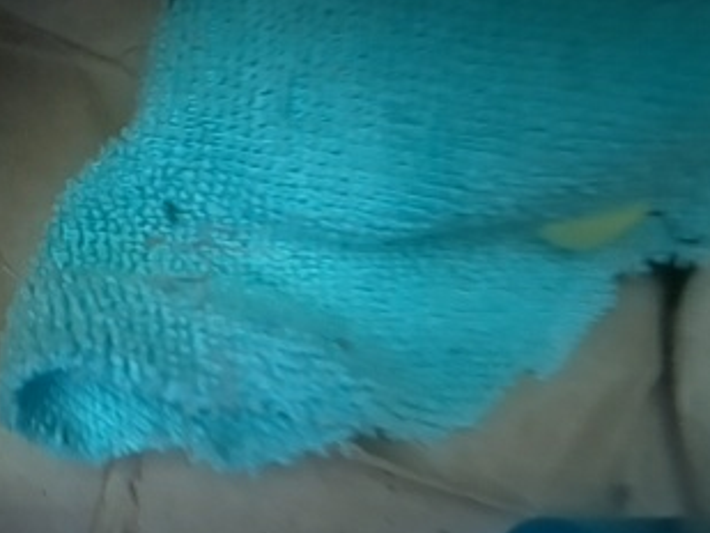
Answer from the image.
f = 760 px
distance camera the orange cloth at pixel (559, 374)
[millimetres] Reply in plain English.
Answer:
This image doesn't seem to have an orange cloth in it.
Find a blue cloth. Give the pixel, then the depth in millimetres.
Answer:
(419, 164), 115 millimeters
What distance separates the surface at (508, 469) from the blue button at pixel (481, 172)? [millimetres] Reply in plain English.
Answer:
I'd need a view that shows the blue button, and this one doesn't.
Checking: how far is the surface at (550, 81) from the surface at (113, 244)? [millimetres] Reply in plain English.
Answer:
Around 65 millimeters.
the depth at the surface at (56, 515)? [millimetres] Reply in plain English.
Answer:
The surface at (56, 515) sits about 114 millimeters away.
